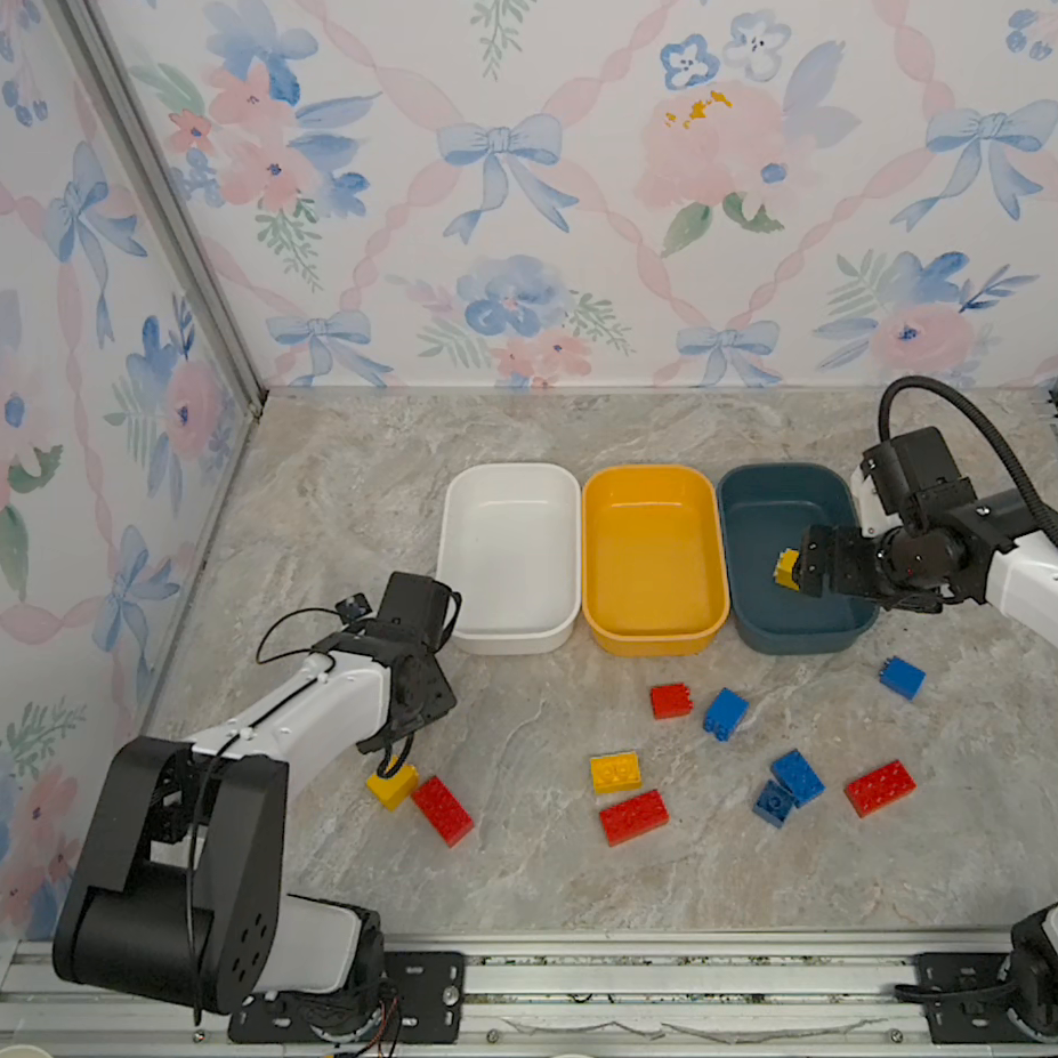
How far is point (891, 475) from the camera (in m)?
0.70
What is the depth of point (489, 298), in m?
1.14
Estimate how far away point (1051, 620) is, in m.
0.56
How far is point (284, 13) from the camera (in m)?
0.87
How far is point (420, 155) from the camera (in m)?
0.99
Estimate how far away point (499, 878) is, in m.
0.82
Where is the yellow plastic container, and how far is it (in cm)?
(655, 544), 106.4 cm
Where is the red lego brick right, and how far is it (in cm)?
(893, 783), 86.2 cm
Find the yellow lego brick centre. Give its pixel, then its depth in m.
(615, 773), 0.882 m
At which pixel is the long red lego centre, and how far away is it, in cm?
(623, 823), 83.9 cm
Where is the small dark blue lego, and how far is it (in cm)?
(775, 804), 85.1 cm
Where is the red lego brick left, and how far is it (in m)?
(439, 806), 0.845 m
